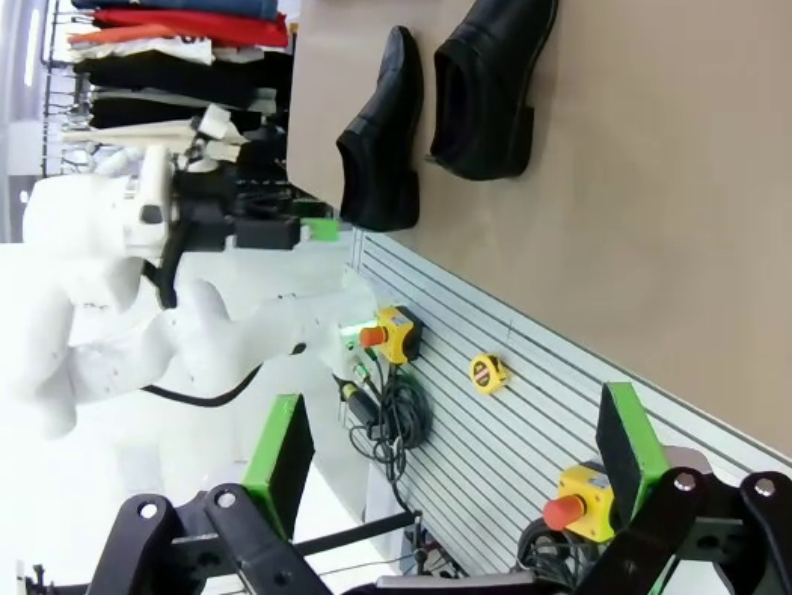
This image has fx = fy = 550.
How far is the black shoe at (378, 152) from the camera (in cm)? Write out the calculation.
Real size ≈ 23.0 cm
Endpoints: (375, 230), (382, 59)
Apparent size = √((382 - 375)² + (230 - 59)²) = 171 px
Depth = focal length × real size / apparent size = 550 × 23.0 / 171 = 74.0 cm
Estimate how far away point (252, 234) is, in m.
0.53
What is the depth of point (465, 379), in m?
0.89
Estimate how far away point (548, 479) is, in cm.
73.3
